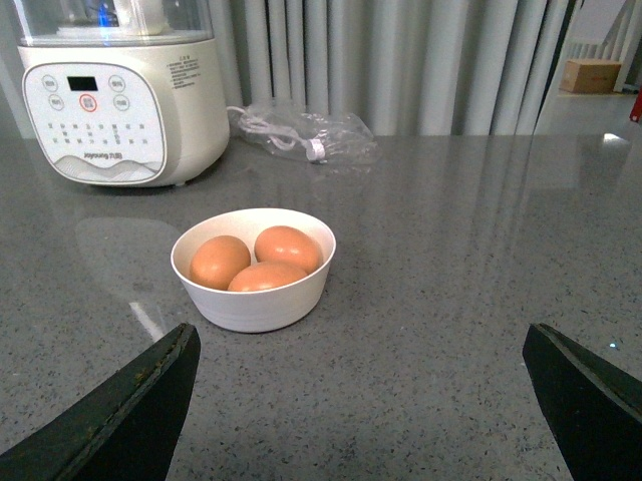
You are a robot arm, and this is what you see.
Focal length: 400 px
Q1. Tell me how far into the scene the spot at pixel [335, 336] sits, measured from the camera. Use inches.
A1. 10.8 inches

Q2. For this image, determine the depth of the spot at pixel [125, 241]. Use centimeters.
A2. 39.2 centimeters

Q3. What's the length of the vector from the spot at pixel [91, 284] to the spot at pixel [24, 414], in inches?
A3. 5.0 inches

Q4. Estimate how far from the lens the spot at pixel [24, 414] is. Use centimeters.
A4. 22.4 centimeters

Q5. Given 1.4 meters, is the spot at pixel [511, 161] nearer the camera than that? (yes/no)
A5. yes

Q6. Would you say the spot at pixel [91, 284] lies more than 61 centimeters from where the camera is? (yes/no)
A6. no

